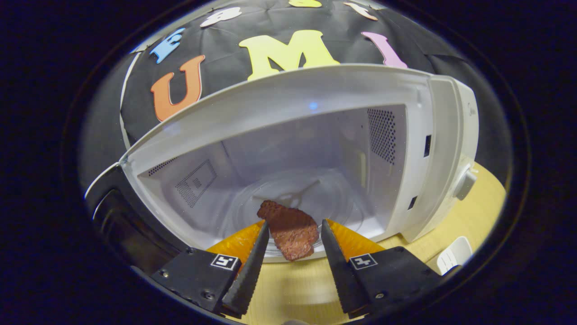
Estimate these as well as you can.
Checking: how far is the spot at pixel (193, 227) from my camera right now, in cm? ~15.5 cm.
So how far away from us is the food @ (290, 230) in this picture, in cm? ~18.7 cm.
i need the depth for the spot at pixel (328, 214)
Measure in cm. ~23.2 cm.
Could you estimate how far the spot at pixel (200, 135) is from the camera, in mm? ~78 mm.
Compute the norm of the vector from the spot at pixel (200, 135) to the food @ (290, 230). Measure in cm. ~17.7 cm.
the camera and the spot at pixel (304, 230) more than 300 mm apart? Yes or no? No.
